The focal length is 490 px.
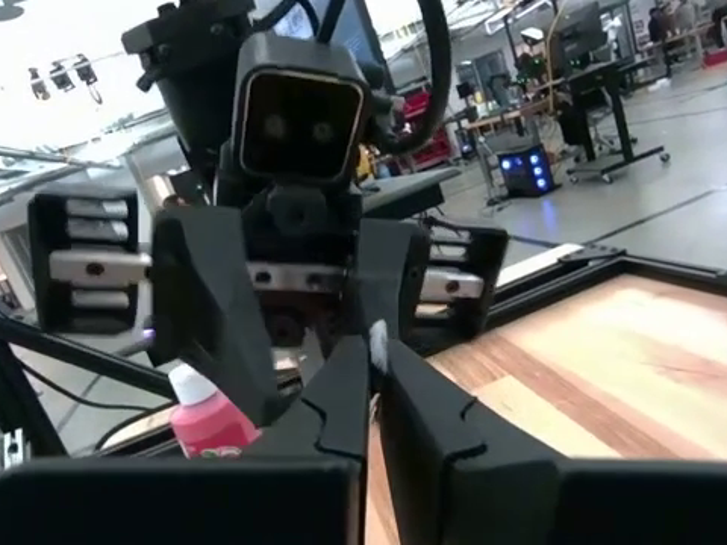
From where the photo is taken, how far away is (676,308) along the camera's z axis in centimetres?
52.8

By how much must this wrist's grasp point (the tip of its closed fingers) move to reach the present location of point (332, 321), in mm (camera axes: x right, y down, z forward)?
(-16, 2, 101)

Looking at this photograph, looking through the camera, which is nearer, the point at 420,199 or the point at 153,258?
the point at 153,258

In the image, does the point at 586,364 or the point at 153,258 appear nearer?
the point at 153,258

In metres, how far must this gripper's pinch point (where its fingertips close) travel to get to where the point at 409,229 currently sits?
0.087

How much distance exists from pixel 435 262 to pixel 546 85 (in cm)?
489.3

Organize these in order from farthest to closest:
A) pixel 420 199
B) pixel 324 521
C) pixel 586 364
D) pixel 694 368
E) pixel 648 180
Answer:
pixel 648 180 → pixel 420 199 → pixel 586 364 → pixel 694 368 → pixel 324 521

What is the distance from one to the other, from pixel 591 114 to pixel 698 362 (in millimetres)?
5077

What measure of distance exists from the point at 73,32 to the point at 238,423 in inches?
191.79

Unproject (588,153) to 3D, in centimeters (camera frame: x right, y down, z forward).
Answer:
(210.9, -112.3, 480.6)

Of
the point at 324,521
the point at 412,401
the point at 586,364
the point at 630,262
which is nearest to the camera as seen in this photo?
the point at 324,521

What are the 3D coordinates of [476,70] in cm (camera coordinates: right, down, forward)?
(115.2, -209.0, 517.8)

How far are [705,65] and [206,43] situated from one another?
22.904ft

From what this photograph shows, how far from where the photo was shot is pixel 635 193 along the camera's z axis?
385.6cm

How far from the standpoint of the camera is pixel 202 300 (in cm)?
15.3

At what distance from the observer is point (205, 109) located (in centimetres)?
23.1

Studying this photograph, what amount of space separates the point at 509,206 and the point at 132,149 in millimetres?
3599

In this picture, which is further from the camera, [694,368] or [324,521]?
[694,368]

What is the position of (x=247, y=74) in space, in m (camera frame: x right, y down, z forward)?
(-0.043, -0.072, 0.177)

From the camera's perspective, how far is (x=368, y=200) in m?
1.051

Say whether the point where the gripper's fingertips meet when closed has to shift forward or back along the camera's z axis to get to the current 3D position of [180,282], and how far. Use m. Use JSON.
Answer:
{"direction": "forward", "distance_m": 0.056}

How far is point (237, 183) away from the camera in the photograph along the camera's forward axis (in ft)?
0.670

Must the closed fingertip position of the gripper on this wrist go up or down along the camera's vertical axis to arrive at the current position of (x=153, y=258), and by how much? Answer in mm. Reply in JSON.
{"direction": "up", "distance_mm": 24}

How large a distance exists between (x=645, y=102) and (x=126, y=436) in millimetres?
6728

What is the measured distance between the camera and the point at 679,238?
9.287ft

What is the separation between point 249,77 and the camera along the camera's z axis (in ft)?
0.579

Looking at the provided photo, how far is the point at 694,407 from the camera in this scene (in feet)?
1.261
